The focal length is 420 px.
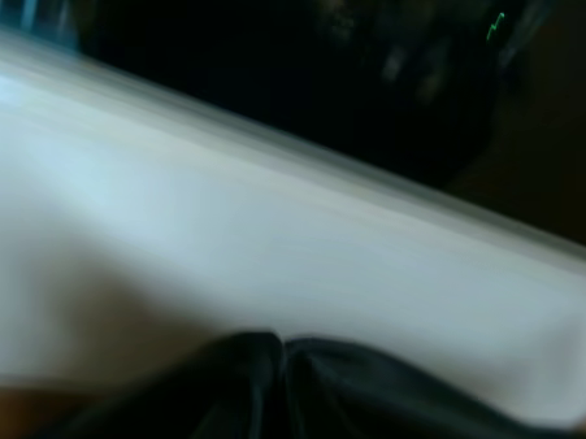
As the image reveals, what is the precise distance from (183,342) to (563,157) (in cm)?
85.7

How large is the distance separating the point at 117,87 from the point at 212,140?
0.082 metres

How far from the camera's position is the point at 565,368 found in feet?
2.317

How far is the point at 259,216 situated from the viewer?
384 millimetres

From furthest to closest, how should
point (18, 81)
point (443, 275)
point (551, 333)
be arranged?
point (551, 333) > point (443, 275) > point (18, 81)

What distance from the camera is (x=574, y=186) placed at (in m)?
0.894

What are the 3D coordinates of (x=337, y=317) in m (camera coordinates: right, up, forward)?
(0.051, -0.115, 0.499)

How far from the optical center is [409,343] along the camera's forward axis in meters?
0.566

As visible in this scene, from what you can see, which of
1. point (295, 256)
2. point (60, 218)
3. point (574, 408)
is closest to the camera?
point (60, 218)

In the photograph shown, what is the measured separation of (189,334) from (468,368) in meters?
0.428

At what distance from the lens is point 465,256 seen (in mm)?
482

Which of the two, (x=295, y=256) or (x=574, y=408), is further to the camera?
(x=574, y=408)

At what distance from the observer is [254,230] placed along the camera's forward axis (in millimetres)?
393

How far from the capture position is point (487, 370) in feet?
2.165

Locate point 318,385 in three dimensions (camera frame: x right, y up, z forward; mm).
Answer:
(4, -28, 72)

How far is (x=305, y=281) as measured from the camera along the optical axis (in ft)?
1.473

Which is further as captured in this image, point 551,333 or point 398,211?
point 551,333

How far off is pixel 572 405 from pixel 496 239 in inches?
21.28

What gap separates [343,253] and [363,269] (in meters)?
0.037

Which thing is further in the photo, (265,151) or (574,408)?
(574,408)

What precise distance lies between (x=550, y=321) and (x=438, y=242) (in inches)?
11.15

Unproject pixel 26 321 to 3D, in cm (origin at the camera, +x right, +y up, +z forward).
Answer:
(-26.6, -10.2, 40.6)

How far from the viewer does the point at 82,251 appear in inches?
14.48
